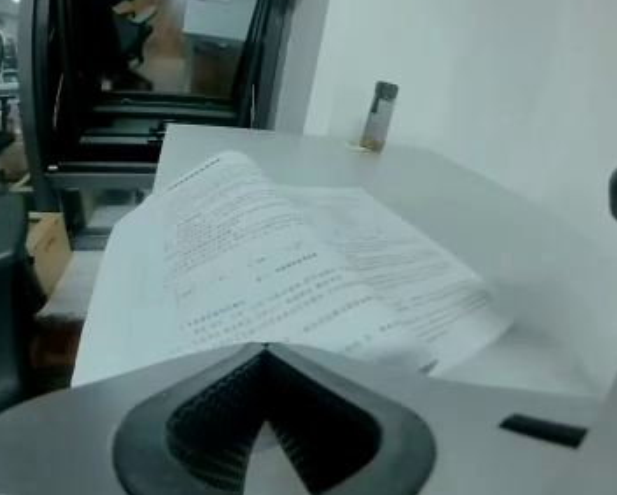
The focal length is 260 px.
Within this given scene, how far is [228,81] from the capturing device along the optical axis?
4.230 feet

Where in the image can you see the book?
(298,253)

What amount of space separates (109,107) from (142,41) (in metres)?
0.408

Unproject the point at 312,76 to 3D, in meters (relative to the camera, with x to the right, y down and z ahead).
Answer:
(0.027, -0.507, 0.699)

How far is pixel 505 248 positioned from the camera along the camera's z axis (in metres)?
0.339

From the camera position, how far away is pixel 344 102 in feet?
2.558

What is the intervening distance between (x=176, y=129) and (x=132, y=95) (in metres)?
1.019

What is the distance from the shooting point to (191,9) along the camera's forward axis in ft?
3.142

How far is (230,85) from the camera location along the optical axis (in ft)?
4.291

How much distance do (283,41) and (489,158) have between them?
86.0 centimetres

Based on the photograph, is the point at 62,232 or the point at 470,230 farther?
the point at 62,232

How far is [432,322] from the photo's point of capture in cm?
18.6

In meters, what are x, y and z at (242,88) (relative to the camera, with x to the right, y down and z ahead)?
(-0.300, -0.768, 1.115)

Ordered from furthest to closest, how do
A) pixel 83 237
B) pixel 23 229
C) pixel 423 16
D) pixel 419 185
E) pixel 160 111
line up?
pixel 160 111 > pixel 83 237 > pixel 423 16 > pixel 419 185 > pixel 23 229

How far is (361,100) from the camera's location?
2.626ft

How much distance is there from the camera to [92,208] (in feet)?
3.602

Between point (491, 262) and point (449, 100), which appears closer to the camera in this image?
point (491, 262)

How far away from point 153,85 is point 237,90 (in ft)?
1.605
